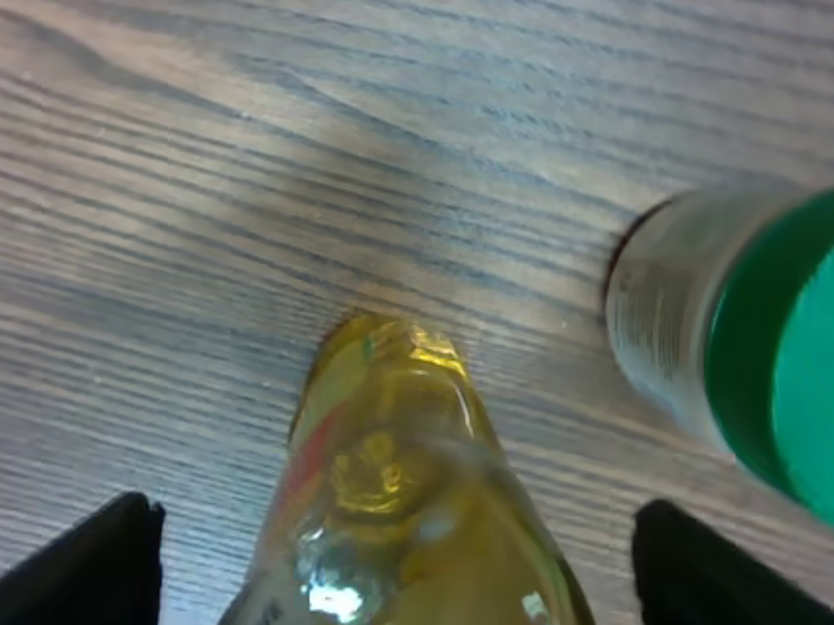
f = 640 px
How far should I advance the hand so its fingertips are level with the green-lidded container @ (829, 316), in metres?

0.023 metres

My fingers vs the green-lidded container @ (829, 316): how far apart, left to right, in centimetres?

right: 6.8 centimetres

